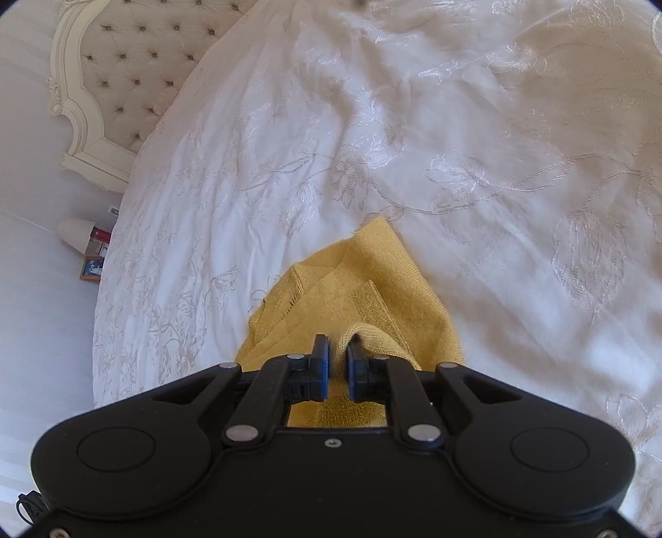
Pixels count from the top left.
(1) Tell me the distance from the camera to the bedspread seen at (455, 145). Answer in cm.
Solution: 21.1
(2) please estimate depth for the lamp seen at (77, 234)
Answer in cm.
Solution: 137.2
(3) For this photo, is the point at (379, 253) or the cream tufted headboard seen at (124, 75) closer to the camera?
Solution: point at (379, 253)
